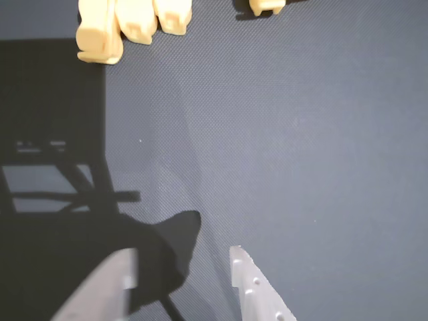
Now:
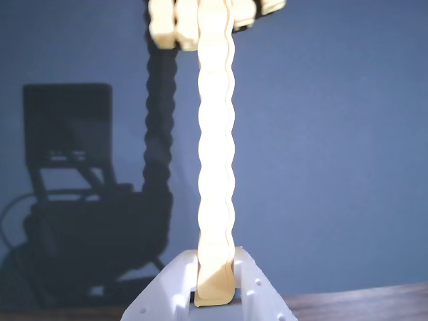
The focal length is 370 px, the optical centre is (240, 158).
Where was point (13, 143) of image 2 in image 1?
out of view
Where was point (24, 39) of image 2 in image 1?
out of view
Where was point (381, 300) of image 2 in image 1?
out of view
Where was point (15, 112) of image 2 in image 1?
out of view
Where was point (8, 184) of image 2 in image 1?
out of view
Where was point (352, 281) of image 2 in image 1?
out of view
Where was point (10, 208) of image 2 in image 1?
out of view
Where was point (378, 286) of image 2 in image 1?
out of view
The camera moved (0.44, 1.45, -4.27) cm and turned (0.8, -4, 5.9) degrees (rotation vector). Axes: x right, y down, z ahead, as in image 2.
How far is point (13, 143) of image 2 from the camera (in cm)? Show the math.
Same point in image 1: out of view, so can't triangulate
Estimated depth ≈ 18.4 cm
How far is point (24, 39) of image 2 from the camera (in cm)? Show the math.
Same point in image 1: out of view, so can't triangulate
Estimated depth ≈ 17.8 cm
